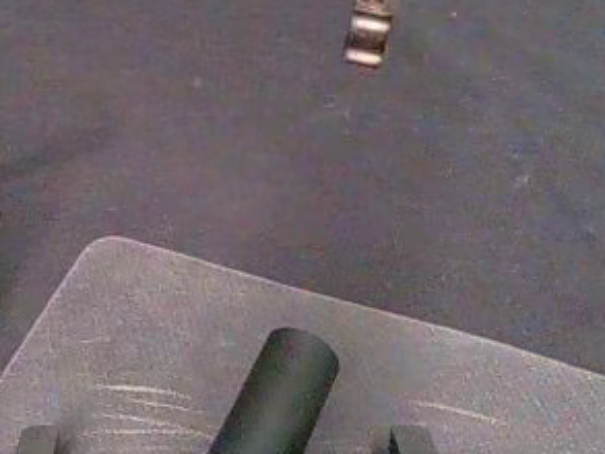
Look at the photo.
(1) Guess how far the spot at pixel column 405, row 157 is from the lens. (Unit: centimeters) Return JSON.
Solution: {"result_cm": 27.4}
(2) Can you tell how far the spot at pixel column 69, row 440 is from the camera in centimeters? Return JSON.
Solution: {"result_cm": 19.1}
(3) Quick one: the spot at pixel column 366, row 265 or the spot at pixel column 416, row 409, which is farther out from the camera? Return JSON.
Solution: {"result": "spot at pixel column 366, row 265"}
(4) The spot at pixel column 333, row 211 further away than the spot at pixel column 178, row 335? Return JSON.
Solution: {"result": true}
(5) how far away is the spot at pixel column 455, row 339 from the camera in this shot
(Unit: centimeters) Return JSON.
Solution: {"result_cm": 22.5}
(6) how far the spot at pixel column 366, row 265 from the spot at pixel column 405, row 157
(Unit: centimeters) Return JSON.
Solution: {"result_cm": 5.0}
